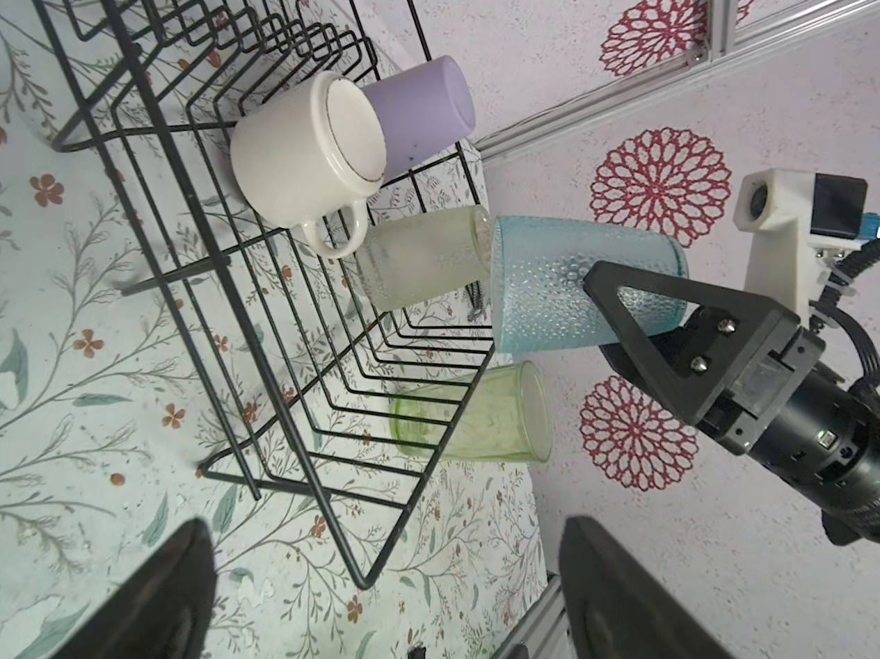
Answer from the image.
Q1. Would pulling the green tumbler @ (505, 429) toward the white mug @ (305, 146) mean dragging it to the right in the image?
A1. no

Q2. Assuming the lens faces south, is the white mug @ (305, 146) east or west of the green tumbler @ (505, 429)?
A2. east

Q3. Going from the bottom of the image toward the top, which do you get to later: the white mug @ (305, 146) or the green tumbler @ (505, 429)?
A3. the white mug

